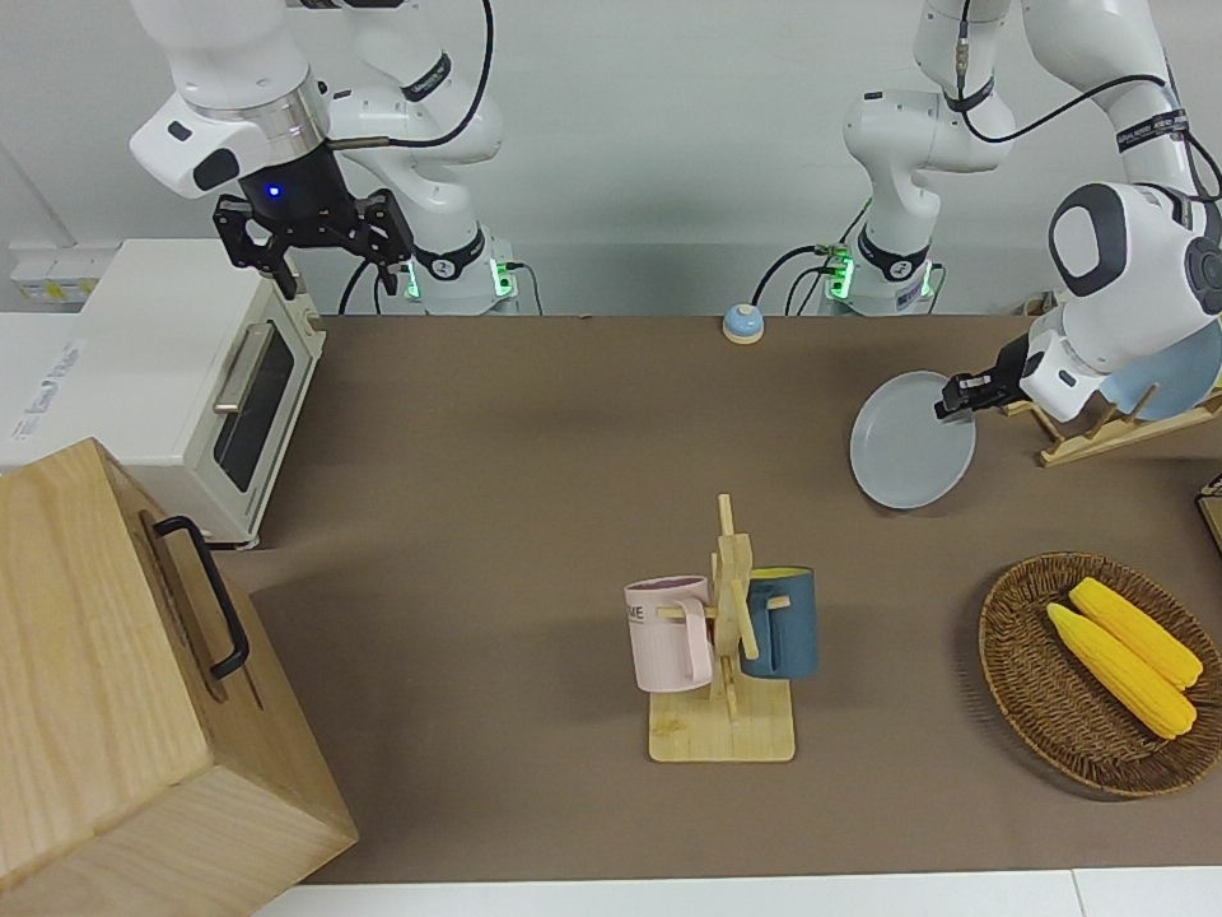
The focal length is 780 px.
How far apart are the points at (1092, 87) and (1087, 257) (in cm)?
20.8
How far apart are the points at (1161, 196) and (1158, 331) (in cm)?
14.7
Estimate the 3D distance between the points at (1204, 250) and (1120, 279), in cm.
6.9
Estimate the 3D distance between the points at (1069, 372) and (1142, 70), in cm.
31.2
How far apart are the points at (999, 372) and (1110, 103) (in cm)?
30.3
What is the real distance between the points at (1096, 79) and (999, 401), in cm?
35.8
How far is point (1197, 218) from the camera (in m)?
0.781
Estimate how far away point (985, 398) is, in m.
0.932
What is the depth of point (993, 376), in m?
0.898
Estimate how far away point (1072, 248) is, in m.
0.775
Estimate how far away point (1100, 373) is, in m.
0.810
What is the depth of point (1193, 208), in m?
0.782
